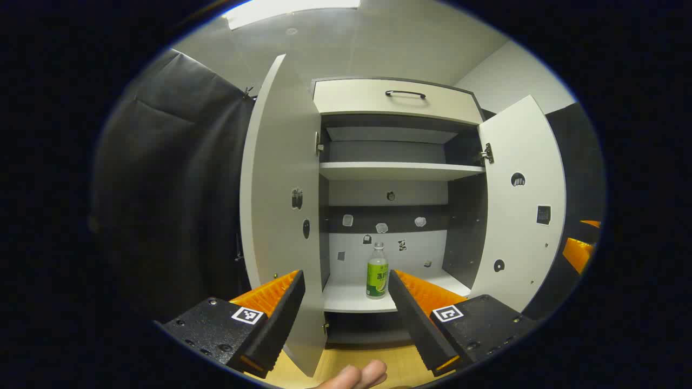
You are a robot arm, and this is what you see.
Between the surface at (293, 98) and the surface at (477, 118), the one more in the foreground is the surface at (293, 98).
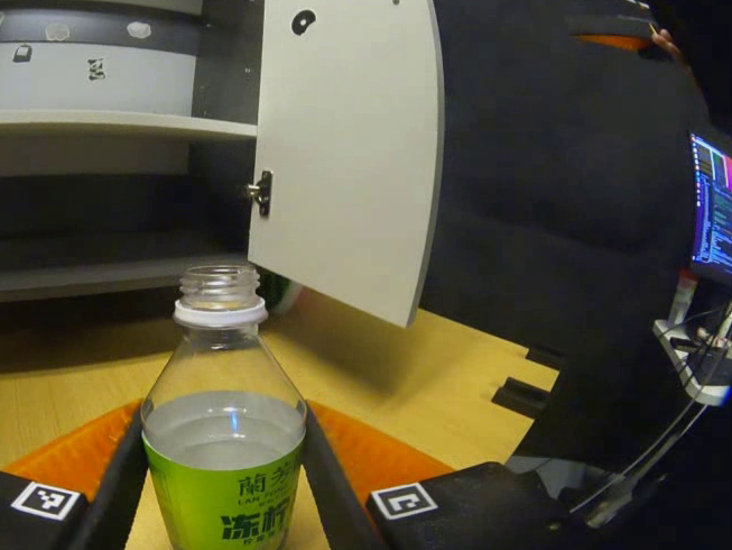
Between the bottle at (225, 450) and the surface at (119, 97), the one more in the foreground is the bottle at (225, 450).
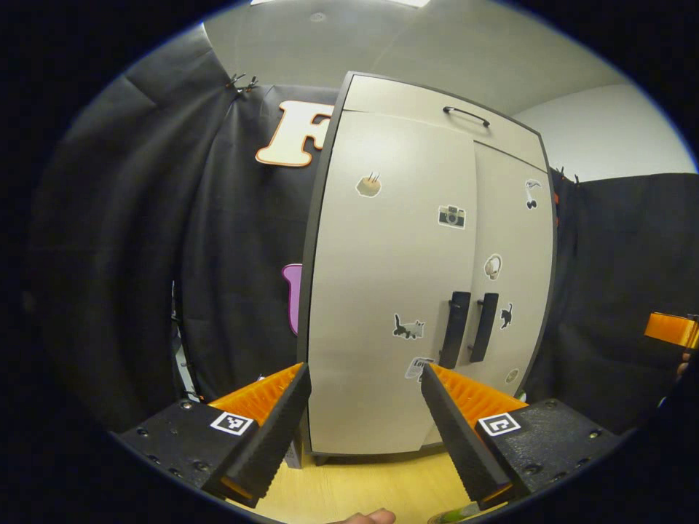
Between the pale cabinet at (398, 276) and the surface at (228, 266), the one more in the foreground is the pale cabinet at (398, 276).
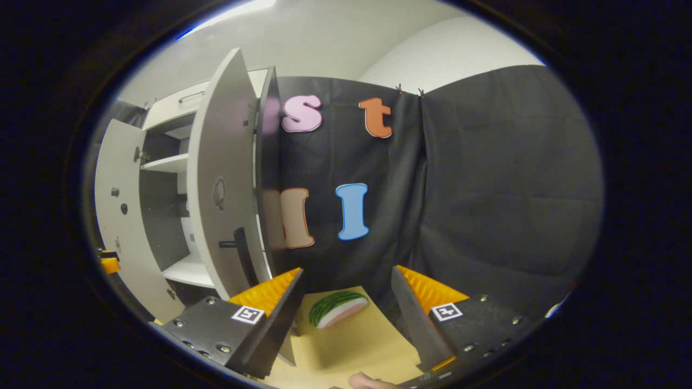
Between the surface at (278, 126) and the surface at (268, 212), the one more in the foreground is the surface at (268, 212).
